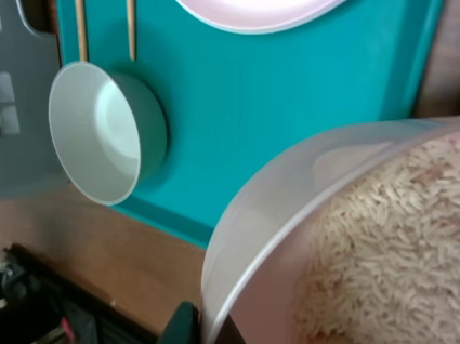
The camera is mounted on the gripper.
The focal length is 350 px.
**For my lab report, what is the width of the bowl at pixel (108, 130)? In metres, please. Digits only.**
0.121

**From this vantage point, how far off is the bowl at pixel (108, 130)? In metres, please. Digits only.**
0.345

